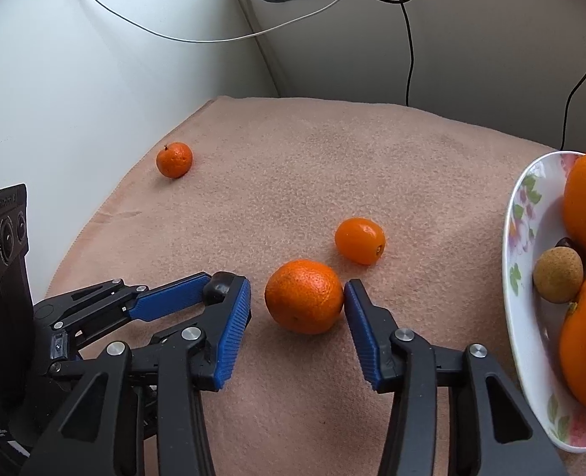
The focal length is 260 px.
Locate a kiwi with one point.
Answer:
[558, 274]

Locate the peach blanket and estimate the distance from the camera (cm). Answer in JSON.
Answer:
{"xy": [335, 155], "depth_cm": 19.3}

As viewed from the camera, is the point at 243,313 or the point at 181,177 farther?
the point at 181,177

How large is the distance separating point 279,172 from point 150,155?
0.215m

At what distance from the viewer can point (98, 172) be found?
0.828 ft

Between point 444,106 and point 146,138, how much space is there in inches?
16.32

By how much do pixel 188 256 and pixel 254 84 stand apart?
1.192 feet

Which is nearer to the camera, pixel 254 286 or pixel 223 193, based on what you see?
pixel 254 286

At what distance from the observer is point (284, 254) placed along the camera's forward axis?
0.529ft

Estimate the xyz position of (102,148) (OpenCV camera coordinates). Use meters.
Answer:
(-0.239, -0.106, 0.246)

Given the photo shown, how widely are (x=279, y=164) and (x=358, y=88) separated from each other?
247 mm

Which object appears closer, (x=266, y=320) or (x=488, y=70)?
(x=266, y=320)

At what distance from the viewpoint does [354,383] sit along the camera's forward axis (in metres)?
0.109

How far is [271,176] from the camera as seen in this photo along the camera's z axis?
203 millimetres

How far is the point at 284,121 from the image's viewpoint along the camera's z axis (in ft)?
0.799

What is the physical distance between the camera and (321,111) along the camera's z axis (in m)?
0.234

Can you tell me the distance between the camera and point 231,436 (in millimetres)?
106

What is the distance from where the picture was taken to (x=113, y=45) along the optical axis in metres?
0.192

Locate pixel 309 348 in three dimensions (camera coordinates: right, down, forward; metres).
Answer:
(0.009, 0.057, 0.125)

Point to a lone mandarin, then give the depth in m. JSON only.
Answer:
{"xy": [174, 159], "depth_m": 0.238}

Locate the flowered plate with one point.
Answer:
(520, 223)
